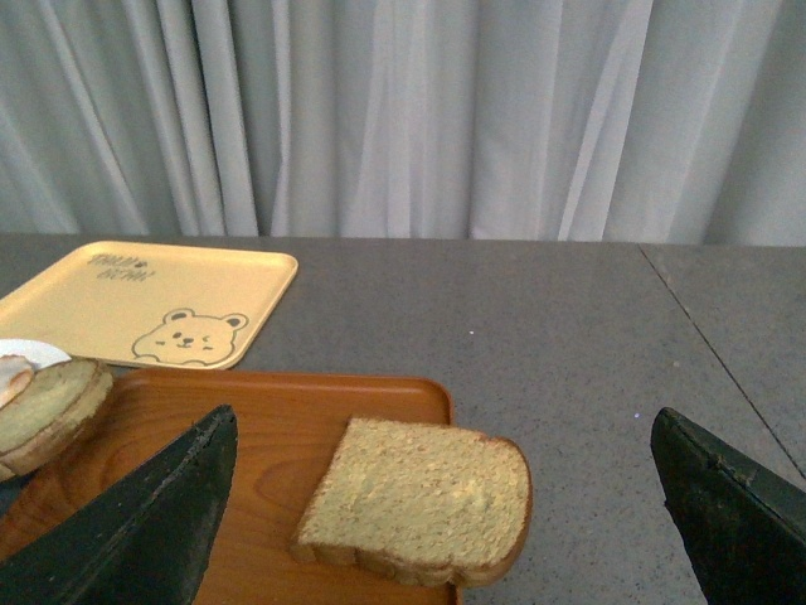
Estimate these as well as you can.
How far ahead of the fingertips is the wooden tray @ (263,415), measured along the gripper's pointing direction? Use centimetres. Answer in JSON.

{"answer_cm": 24.4}

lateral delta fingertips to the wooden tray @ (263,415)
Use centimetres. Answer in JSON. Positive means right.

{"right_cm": -12.6}

